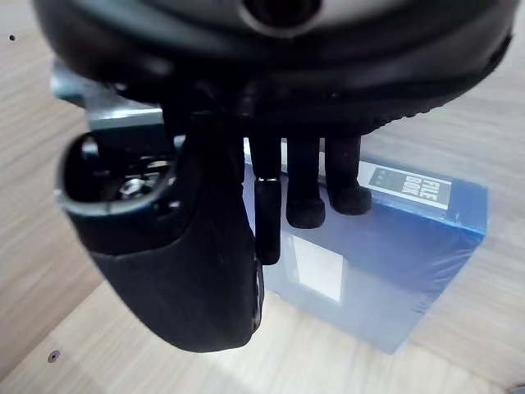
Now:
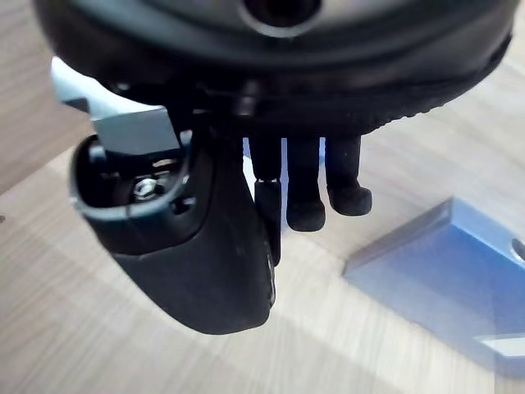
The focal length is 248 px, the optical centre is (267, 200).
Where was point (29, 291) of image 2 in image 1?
out of view
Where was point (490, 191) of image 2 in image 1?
out of view
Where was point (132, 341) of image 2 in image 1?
out of view
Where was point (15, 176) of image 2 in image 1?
[74, 299]
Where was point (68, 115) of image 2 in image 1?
hidden
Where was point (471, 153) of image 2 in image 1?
out of view
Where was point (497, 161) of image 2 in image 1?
out of view
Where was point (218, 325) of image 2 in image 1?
on the gripper
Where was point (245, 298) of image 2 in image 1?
on the gripper
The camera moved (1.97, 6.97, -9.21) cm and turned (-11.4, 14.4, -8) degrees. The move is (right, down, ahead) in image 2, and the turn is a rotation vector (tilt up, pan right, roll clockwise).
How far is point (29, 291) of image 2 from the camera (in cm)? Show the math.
Match in image 1: out of view, so can't triangulate
Estimated depth ≈ 32.0 cm
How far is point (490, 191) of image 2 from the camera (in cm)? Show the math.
Match in image 1: out of view, so can't triangulate
Estimated depth ≈ 22.9 cm
